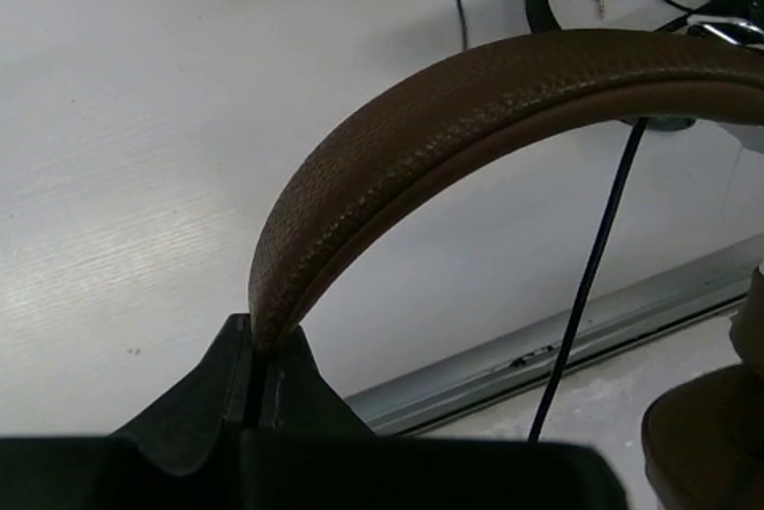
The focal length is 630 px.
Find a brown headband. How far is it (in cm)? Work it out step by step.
Position in the image: (469, 111)
Edges: (256, 248), (727, 45)
Size in the image = √((727 − 256)² + (248 − 45)²) = 513 px
Physical size ≈ 8.9 cm
Depth = focal length × physical size / size in the image = 630 × 8.9 / 513 = 10.9 cm
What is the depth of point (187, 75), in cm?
44.1
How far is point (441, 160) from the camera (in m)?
0.101
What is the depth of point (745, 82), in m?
0.104
